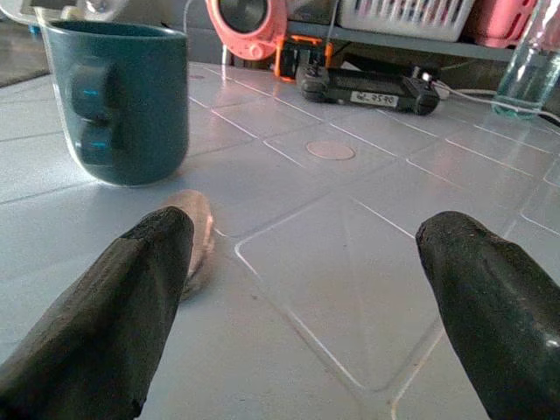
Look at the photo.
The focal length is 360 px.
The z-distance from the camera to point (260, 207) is 21.8 centimetres.
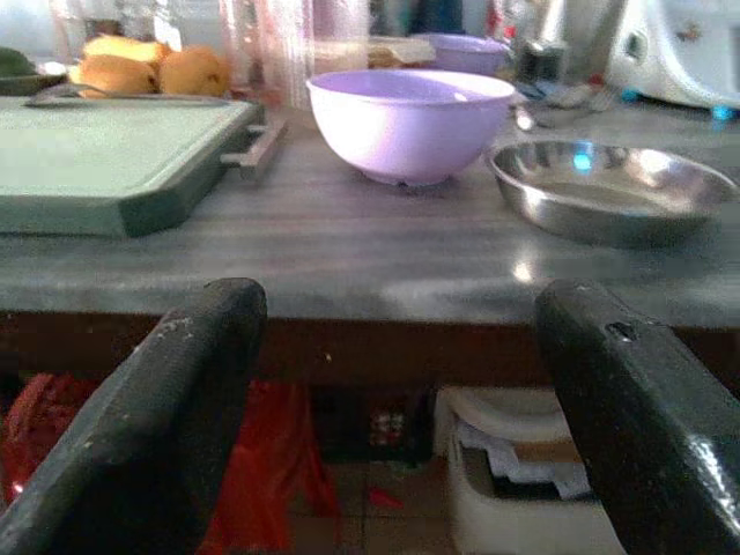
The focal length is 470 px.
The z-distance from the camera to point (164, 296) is 21.8 centimetres.
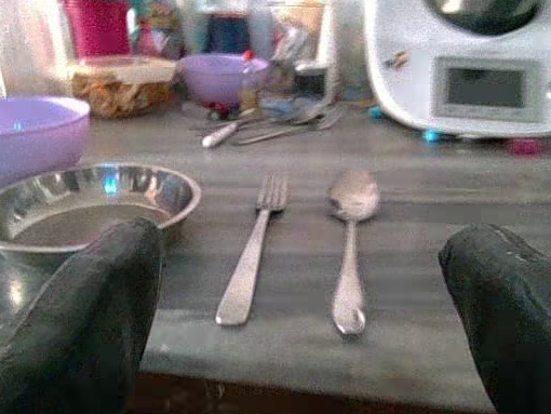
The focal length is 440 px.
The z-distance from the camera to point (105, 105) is 58.9 centimetres.
